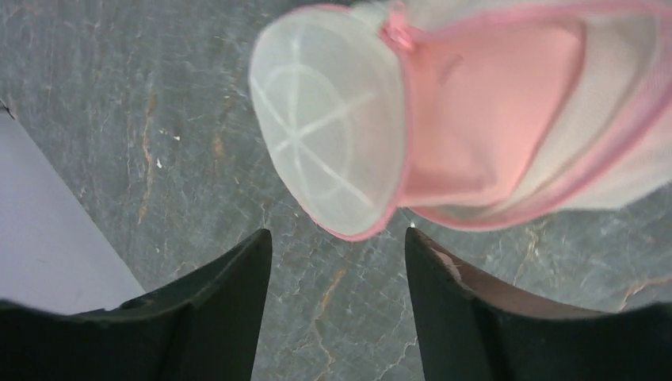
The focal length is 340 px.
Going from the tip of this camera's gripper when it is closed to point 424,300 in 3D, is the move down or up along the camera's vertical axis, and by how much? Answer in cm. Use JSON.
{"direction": "down", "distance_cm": 1.8}

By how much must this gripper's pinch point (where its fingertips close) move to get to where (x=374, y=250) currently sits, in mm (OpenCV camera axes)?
(29, 30, 136)

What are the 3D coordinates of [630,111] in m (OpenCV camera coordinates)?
(0.126, -0.035, 0.148)

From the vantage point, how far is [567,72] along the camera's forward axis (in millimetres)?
151

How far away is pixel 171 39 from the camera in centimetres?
32.4

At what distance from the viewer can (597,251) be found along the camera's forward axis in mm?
212

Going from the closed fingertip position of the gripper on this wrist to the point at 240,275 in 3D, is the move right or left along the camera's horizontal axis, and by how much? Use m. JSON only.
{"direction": "left", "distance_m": 0.028}

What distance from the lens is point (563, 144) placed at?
0.527ft

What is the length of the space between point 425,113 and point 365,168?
1.84 inches

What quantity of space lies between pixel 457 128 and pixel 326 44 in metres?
0.089

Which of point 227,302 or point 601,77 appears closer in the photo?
point 227,302

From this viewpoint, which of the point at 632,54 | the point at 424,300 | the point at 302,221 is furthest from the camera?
the point at 302,221

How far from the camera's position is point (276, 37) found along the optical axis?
0.220m

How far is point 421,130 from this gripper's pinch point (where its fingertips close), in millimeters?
73

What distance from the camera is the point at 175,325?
0.062m

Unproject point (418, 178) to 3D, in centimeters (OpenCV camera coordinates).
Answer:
(4.2, -0.7, 18.7)

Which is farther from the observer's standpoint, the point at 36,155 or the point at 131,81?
the point at 36,155

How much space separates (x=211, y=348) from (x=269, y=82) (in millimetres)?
187

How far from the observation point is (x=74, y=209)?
0.495 metres

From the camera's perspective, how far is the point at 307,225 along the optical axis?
31.0 cm

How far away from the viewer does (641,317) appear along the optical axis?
3.6 centimetres

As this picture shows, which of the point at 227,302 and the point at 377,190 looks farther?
the point at 377,190

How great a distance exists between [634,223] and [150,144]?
1.412 feet

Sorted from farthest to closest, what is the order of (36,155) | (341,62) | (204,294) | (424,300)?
(36,155)
(341,62)
(424,300)
(204,294)

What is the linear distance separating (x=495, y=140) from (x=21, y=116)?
0.635 metres

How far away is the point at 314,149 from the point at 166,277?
32.5 centimetres

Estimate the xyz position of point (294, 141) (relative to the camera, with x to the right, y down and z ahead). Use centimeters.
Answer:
(-3.1, -3.3, 22.9)
